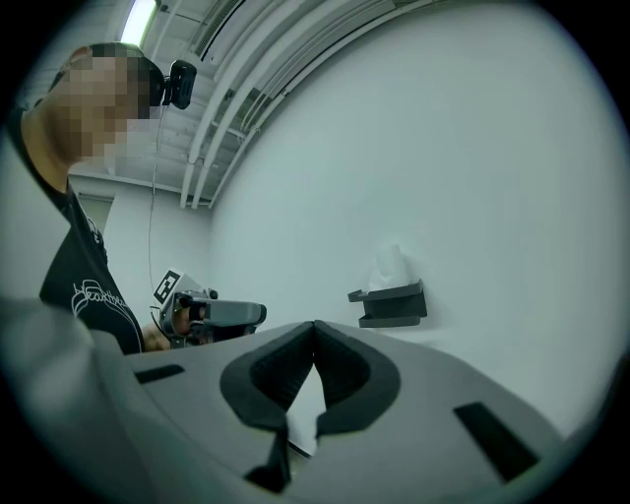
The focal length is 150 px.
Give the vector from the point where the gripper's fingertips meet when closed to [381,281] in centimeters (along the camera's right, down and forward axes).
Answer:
(16.3, 2.2, 21.5)

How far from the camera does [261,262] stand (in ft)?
2.706

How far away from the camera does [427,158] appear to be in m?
0.309

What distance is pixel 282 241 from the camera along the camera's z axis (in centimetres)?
70.5

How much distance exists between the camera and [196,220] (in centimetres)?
189.3

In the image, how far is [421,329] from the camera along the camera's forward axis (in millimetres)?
294

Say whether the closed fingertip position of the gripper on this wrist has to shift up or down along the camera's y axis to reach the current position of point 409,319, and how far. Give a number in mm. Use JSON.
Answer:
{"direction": "down", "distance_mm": 93}

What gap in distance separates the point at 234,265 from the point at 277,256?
24.59 inches

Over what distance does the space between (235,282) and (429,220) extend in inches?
48.83

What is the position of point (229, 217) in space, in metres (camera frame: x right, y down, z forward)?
(-0.849, -0.320, 1.362)

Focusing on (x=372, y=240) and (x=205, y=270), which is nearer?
(x=372, y=240)

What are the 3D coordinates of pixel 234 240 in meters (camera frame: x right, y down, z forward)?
(-0.678, -0.069, 1.179)

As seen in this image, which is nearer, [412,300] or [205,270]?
[412,300]

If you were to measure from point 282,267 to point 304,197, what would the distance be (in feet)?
1.103

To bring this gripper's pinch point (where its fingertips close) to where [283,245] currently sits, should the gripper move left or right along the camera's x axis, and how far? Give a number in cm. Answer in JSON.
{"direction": "left", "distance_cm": 13.6}

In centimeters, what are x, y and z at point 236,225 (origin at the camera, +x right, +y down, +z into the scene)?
(-66.1, -19.6, 117.7)

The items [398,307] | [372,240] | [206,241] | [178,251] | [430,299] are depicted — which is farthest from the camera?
[206,241]

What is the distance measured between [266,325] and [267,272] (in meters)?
0.299

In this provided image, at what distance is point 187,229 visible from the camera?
5.764 feet

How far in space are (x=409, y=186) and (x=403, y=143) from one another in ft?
0.499

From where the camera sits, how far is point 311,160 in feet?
2.041

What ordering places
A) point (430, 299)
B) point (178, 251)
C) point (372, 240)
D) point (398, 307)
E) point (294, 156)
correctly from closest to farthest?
point (430, 299) < point (398, 307) < point (372, 240) < point (294, 156) < point (178, 251)

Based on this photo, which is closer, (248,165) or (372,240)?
(372,240)

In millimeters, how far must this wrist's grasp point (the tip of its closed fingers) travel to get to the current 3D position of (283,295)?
591

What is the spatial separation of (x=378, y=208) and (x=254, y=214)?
818 mm

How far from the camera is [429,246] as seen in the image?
306 mm

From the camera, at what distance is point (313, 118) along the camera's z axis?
2.142ft
